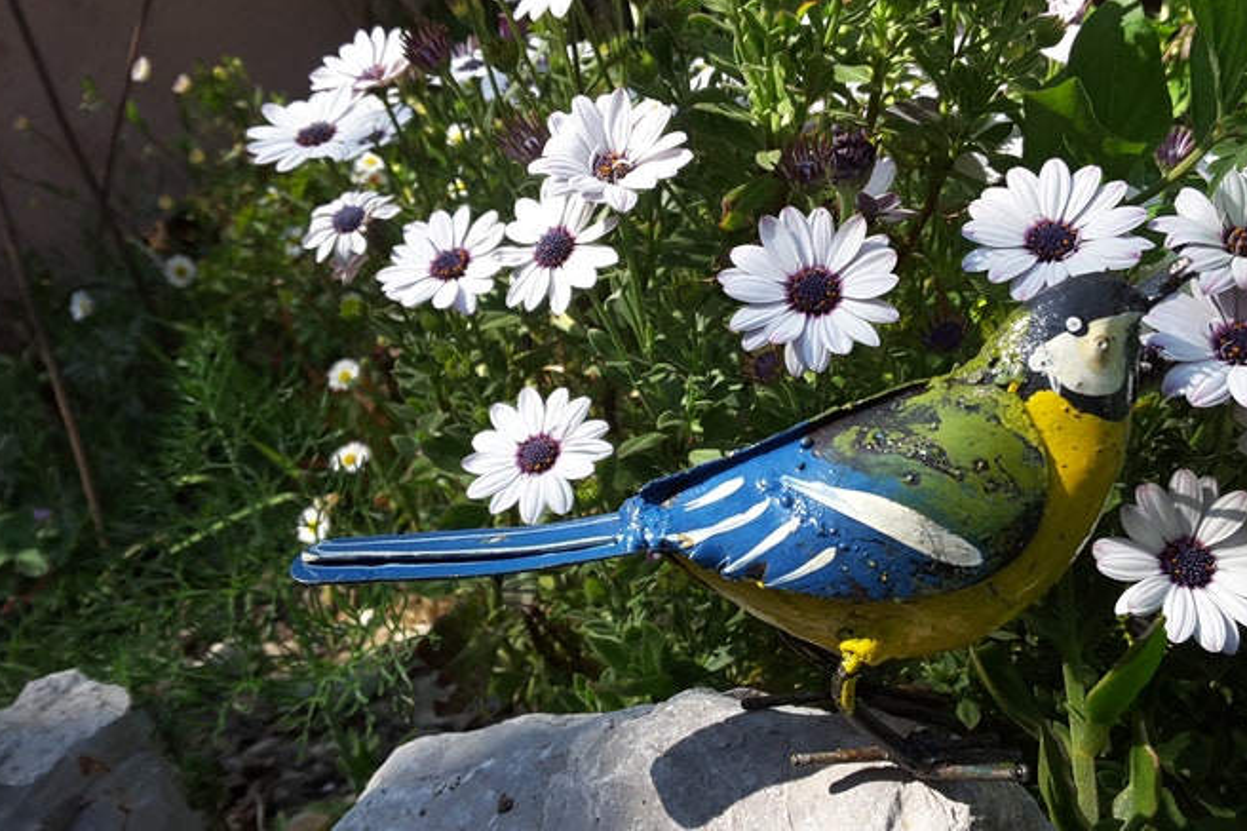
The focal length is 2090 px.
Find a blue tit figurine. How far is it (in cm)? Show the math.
Position in the image: (863, 502)
Edges: (301, 579), (1122, 442)
Span in pixels = √((1122 - 301)² + (579 - 442)²) = 832 px
Actual span ≈ 21.8 cm
Depth = focal length · actual span / span in pixels = 2090 · 21.8 / 832 = 54.8 cm
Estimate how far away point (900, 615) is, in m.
0.551
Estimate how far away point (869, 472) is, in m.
0.544
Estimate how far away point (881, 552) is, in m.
0.538
